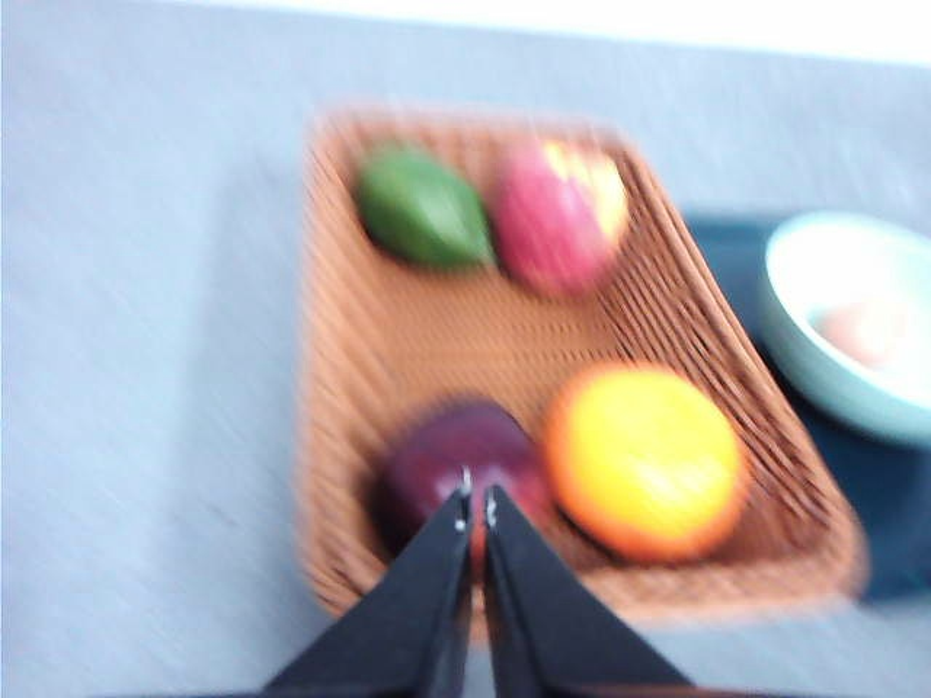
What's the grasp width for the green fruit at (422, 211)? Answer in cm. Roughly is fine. 5
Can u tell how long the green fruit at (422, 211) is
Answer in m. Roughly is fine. 0.09
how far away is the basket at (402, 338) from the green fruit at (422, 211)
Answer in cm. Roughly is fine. 7
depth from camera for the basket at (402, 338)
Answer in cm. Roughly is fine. 35
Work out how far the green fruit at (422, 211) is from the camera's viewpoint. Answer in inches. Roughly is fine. 14
